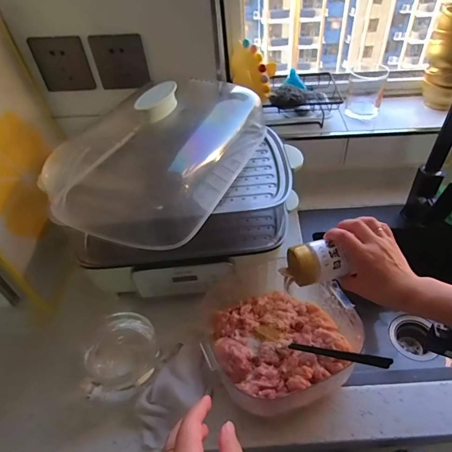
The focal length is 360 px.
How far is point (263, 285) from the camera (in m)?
0.49
